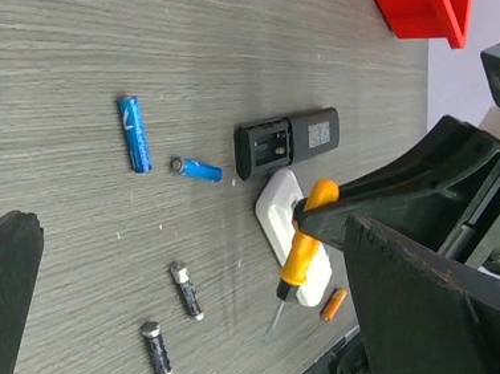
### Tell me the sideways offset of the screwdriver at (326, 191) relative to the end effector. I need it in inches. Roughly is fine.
right 3

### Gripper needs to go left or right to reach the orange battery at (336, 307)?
right

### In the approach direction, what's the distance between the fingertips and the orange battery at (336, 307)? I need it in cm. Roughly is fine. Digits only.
13

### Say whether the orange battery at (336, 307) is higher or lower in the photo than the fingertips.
lower

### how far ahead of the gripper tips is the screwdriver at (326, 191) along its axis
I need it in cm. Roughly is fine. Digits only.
11

